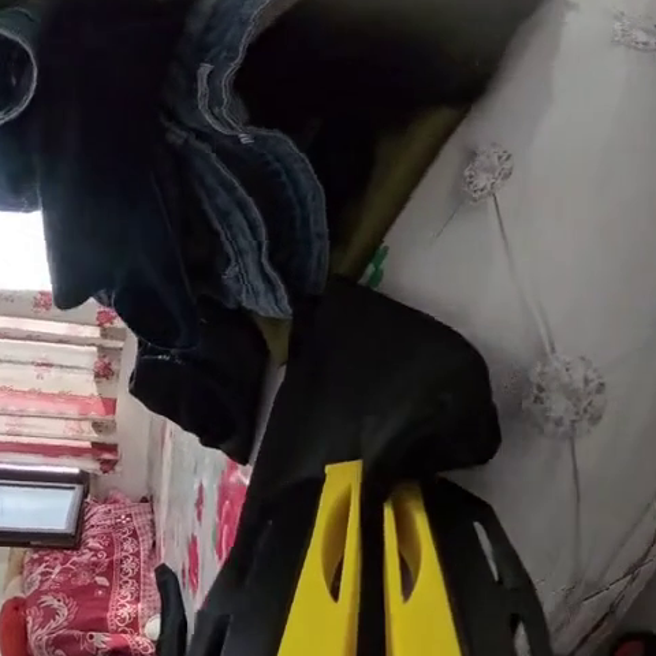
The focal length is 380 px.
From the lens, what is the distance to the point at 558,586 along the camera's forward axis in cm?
11.2

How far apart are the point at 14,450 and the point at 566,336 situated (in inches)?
111.86

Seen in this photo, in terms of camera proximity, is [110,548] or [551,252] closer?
[551,252]

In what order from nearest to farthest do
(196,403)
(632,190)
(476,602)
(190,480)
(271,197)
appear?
(476,602) < (632,190) < (271,197) < (196,403) < (190,480)

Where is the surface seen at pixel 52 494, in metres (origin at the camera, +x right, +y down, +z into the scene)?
(-1.959, 0.963, 2.122)

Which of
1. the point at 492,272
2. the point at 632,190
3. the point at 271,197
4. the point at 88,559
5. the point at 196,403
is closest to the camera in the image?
the point at 632,190

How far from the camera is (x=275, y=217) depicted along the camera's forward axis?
0.318 metres

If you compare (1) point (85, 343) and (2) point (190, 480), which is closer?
(2) point (190, 480)

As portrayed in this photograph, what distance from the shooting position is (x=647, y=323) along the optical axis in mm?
125

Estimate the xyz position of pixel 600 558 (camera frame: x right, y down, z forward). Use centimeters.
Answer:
(11.0, 8.1, 10.8)

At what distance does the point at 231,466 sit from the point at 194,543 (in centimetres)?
41.2

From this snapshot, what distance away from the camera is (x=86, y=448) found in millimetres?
2123

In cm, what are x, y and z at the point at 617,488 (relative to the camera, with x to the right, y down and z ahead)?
(11.4, 5.3, 11.5)

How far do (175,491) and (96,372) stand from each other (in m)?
1.286

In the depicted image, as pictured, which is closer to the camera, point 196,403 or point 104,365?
point 196,403

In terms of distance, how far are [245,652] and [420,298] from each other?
0.218m

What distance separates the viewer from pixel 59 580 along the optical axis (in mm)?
1451

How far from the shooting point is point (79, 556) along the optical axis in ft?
5.371

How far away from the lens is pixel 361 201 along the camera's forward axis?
0.315 meters

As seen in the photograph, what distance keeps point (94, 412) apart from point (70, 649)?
140.0 centimetres

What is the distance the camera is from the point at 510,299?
18.1 cm

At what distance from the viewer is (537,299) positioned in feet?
0.551

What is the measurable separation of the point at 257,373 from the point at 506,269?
0.354m
